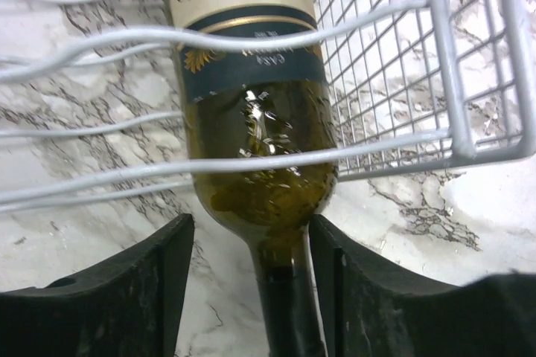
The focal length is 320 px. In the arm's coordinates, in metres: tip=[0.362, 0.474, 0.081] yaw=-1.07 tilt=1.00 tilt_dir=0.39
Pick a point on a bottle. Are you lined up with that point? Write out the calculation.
Bottle: pixel (252, 93)
Going straight down, the gripper lands at: (253, 221)
Gap right in the image ~ -0.003 m
Gap up in the image ~ 0.052 m
Image right, in the arm's axes = (cos(yaw), sin(yaw)) = (cos(-1.07), sin(-1.07)) = (0.480, -0.877)
Image up, in the arm's axes = (-sin(yaw), cos(yaw)) = (0.877, 0.480)
Move = gap right * image right + gap up * image up = -0.003 * (0.480, -0.877) + 0.052 * (0.877, 0.480) = (0.044, 0.028) m
Target = tip + move = (0.362, 0.474) + (0.044, 0.028) = (0.406, 0.502) m
Length of the move = sqrt(0.044**2 + 0.028**2) = 0.052 m
Lined up (within 0.02 m)? 0.052 >= 0.02, so no
